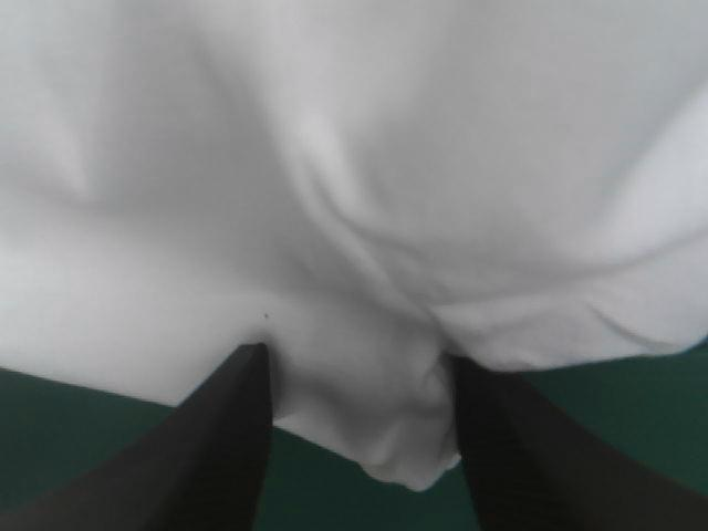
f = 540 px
[request] Lining up with the fabric at pixel (362, 187) — what's the left/right and up/down move for the gripper (millimetres)?
[reply] 0 mm right; 44 mm up.
[request] Quick one: depth of the fabric at pixel (362, 187) (millimetres)?
[reply] ~110 mm.
